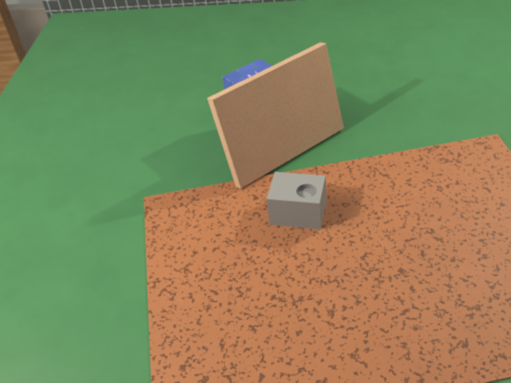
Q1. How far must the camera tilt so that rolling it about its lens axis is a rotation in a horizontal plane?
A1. roughly 48 degrees

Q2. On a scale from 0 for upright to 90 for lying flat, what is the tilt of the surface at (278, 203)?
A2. roughly 2 degrees

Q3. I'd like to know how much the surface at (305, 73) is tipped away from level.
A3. roughly 74 degrees

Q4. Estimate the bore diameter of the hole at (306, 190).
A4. roughly 2.4 cm

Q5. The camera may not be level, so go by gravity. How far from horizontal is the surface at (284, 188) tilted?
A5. roughly 0 degrees

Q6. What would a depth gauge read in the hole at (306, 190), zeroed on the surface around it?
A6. roughly 0.7 cm

